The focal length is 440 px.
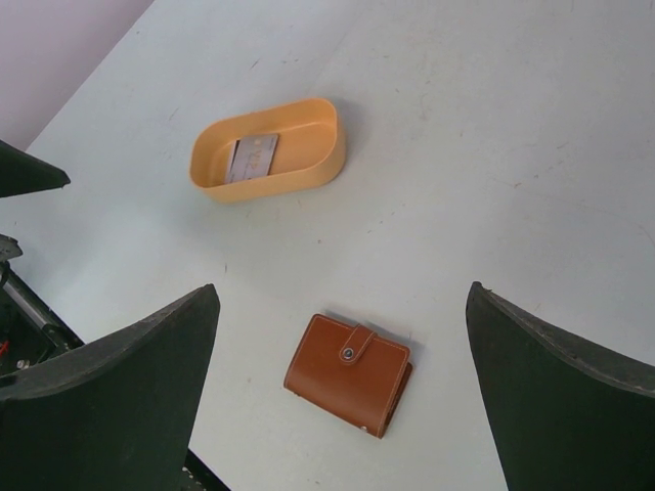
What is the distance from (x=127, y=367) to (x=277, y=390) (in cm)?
36.5

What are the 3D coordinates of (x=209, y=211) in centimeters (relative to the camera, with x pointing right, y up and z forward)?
(-14.7, 4.3, 55.9)

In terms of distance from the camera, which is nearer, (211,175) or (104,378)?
(104,378)

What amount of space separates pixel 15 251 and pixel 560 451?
0.336 meters

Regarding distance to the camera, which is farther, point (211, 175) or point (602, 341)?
point (211, 175)

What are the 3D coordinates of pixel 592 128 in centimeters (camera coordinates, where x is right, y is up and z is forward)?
(26.6, 11.8, 42.9)

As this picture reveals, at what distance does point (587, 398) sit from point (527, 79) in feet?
1.604

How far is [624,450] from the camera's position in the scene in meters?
0.064

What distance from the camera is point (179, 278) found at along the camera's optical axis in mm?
532

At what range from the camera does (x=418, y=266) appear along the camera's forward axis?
43.4 cm

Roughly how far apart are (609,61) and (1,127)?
91.0 centimetres

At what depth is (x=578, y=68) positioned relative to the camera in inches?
18.16

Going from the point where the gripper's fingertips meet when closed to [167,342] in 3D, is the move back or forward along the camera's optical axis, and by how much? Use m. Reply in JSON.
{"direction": "back", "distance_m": 0.042}

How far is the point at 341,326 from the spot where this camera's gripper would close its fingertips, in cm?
27.6

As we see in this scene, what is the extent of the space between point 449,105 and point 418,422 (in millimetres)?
341

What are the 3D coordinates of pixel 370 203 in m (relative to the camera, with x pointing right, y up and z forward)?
(0.048, 0.046, 0.482)

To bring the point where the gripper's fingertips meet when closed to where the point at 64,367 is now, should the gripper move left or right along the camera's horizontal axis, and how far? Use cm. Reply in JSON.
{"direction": "left", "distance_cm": 5.3}

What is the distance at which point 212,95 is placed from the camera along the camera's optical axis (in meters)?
0.649

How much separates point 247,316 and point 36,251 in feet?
1.236

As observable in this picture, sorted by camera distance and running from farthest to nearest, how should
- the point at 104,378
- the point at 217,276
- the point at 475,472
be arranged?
1. the point at 217,276
2. the point at 475,472
3. the point at 104,378

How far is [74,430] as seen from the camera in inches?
2.83

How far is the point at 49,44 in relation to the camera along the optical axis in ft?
2.520

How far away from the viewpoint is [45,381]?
0.246 ft

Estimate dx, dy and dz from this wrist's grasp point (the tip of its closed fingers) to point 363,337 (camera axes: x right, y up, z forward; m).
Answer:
(0.029, -0.067, 0.256)

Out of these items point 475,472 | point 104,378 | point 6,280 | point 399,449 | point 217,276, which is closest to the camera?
point 104,378

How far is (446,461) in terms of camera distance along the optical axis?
0.358m
